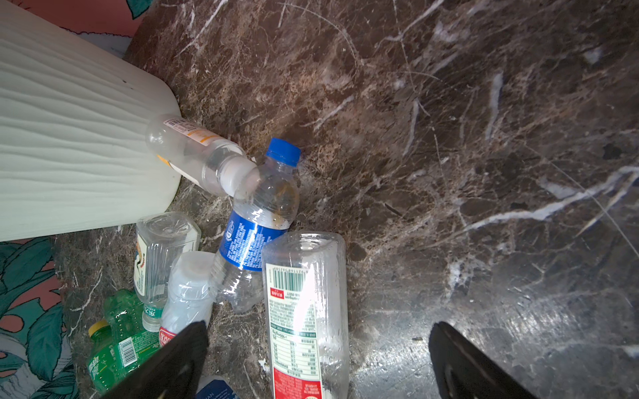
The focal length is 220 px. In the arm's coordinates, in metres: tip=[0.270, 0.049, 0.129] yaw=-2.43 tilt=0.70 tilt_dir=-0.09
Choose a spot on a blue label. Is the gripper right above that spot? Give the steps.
Blue label: pixel (245, 238)
Going straight down, the gripper lands at: (381, 269)
Gap right in the picture ≈ -0.105 m
Gap up in the picture ≈ 0.026 m
Picture right, in the arm's axes = (cos(yaw), sin(yaw)) = (cos(-2.43), sin(-2.43)) = (-0.757, -0.653)
Picture up, in the arm's axes = (-sin(yaw), cos(yaw)) = (0.653, -0.757)
Move = gap right × picture right + gap up × picture up = -0.105 × (-0.757, -0.653) + 0.026 × (0.653, -0.757) = (0.096, 0.049) m
Target = tip + move = (0.270, 0.049) + (0.096, 0.049) = (0.366, 0.098) m
Length of the move = √(0.096² + 0.049²) = 0.108 m
Lined up (within 0.02 m)? 0.108 ≥ 0.02, so no
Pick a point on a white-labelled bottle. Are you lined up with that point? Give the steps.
White-labelled bottle: pixel (205, 157)
Going straight down, the gripper lands at: (381, 269)
Gap right in the picture ≈ -0.158 m
Gap up in the picture ≈ 0.098 m
Picture right, in the arm's axes = (cos(yaw), sin(yaw)) = (cos(-2.43), sin(-2.43)) = (-0.757, -0.653)
Picture up, in the arm's axes = (-sin(yaw), cos(yaw)) = (0.653, -0.757)
Move = gap right × picture right + gap up × picture up = -0.158 × (-0.757, -0.653) + 0.098 × (0.653, -0.757) = (0.184, 0.029) m
Target = tip + move = (0.270, 0.049) + (0.184, 0.029) = (0.454, 0.078) m
Length of the move = √(0.184² + 0.029²) = 0.186 m
Lined up (within 0.02 m)? 0.186 ≥ 0.02, so no
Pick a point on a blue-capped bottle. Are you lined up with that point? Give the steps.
Blue-capped bottle: pixel (267, 194)
Going straight down, the gripper lands at: (381, 269)
Gap right in the picture ≈ -0.085 m
Gap up in the picture ≈ 0.061 m
Picture right, in the arm's axes = (cos(yaw), sin(yaw)) = (cos(-2.43), sin(-2.43)) = (-0.757, -0.653)
Picture up, in the arm's axes = (-sin(yaw), cos(yaw)) = (0.653, -0.757)
Move = gap right × picture right + gap up × picture up = -0.085 × (-0.757, -0.653) + 0.061 × (0.653, -0.757) = (0.104, 0.009) m
Target = tip + move = (0.270, 0.049) + (0.104, 0.009) = (0.374, 0.058) m
Length of the move = √(0.104² + 0.009²) = 0.104 m
Lined up (within 0.02 m)? 0.104 ≥ 0.02, so no
